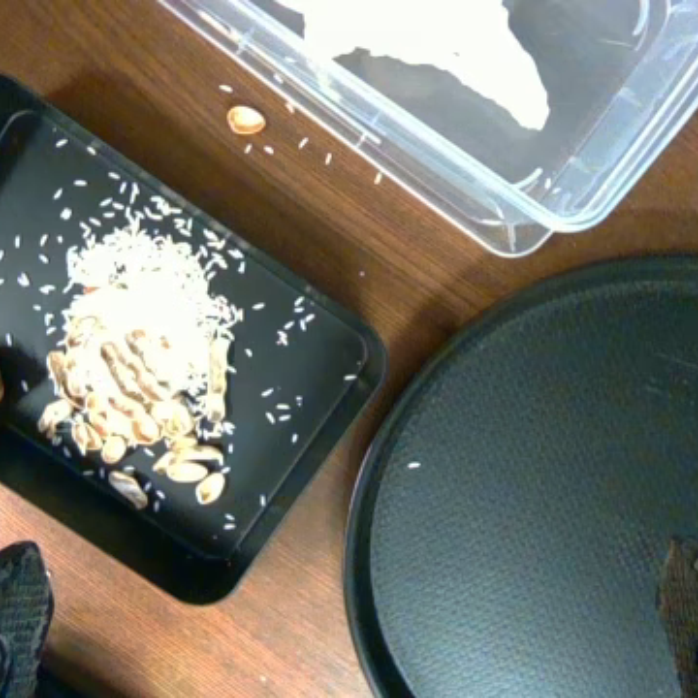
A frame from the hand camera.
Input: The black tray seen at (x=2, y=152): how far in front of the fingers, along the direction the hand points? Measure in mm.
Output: 307 mm or so.
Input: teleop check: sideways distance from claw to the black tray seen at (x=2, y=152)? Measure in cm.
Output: From here, 20.9 cm left.
